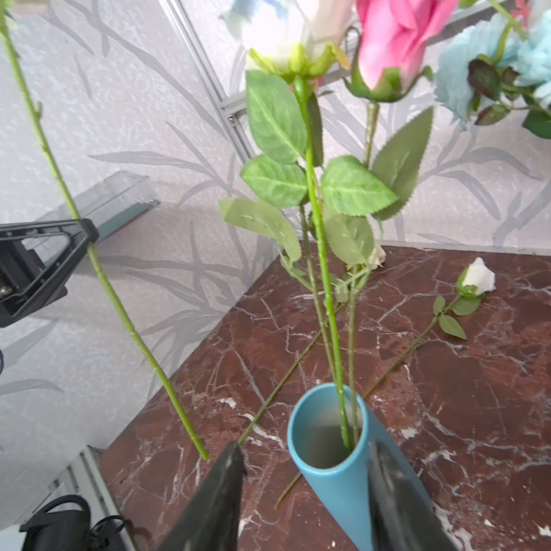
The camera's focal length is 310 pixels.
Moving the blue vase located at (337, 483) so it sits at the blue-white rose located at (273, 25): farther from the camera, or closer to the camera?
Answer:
closer
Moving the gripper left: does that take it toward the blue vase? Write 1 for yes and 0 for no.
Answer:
0
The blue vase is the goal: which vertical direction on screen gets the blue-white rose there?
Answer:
down
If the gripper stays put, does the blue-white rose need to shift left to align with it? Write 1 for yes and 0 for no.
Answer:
0
